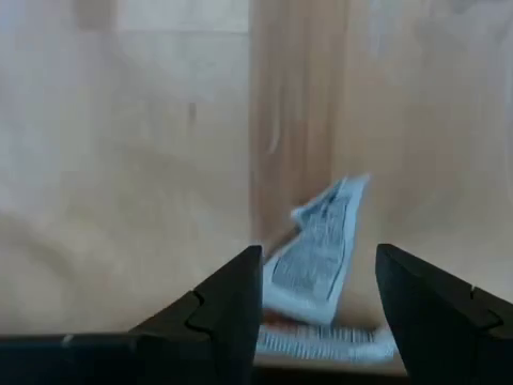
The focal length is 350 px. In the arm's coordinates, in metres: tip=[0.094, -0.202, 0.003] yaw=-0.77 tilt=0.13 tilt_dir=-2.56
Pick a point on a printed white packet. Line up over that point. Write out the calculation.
Printed white packet: pixel (316, 257)
Where the gripper would land: (316, 251)
Error right in the picture ≈ 0.001 m
Error up in the picture ≈ -0.002 m
Picture right, in the arm's axes = (cos(yaw), sin(yaw)) = (cos(-0.77), sin(-0.77)) = (0.718, -0.696)
Picture up, in the arm's axes = (-sin(yaw), cos(yaw)) = (0.696, 0.718)
Move = error right × picture right + error up × picture up = 0.001 × (0.718, -0.696) + (-0.002) × (0.696, 0.718) = (-0.001, -0.002) m
Target = tip + move = (0.094, -0.202) + (-0.001, -0.002) = (0.093, -0.204) m
Length of the move = √((-0.001)² + (-0.002)²) = 0.002 m
Already lined up (within 0.02 m)? 0.002 < 0.02, so yes
